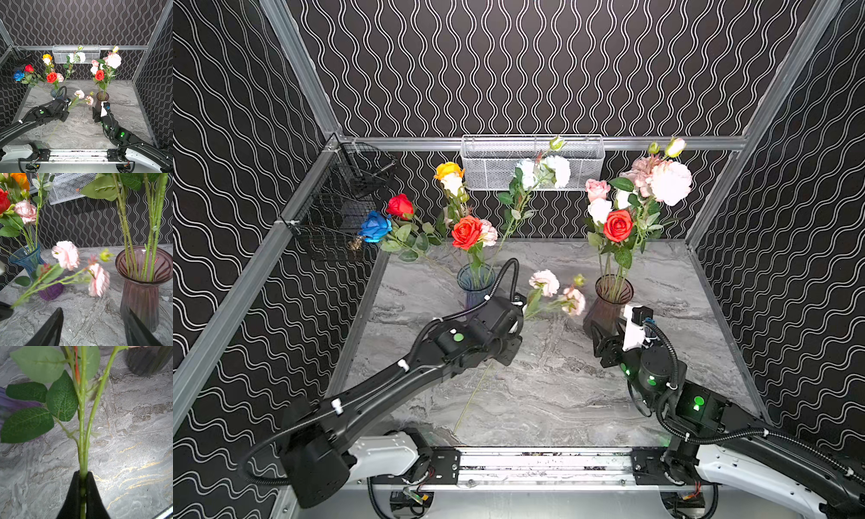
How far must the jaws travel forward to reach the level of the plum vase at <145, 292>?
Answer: 6.9 cm
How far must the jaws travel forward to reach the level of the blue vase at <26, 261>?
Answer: 21.2 cm
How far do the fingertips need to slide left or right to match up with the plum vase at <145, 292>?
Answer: Right 9.9 cm
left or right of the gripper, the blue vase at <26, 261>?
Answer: Left
